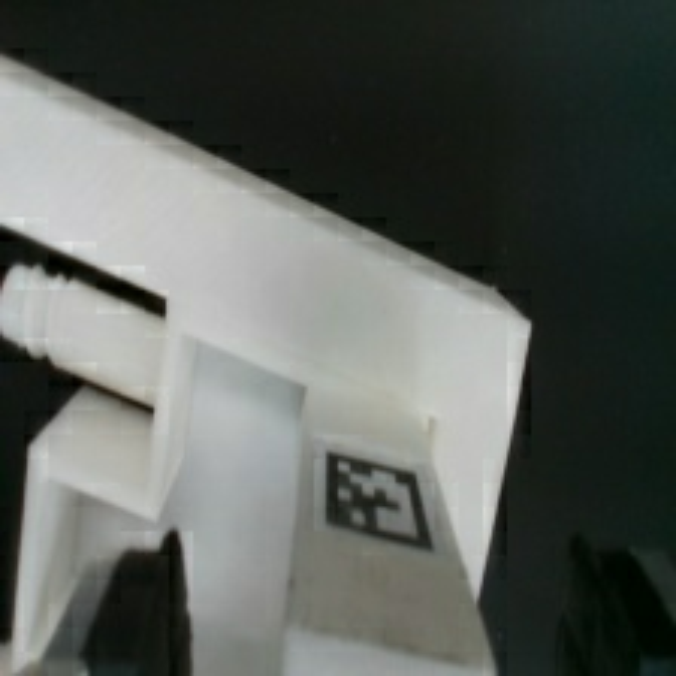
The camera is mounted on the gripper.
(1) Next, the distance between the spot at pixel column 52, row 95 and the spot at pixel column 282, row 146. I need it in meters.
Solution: roughly 0.059 m
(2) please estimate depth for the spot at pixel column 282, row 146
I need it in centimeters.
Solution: Somewhere near 14.3 cm.
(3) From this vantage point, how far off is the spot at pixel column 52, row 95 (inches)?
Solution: About 4.5 in from the camera.
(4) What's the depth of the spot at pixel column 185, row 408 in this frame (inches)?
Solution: The depth is 5.7 in.
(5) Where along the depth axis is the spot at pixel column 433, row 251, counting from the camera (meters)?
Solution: Looks like 0.149 m.
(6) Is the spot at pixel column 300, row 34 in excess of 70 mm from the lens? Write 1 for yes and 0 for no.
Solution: 1
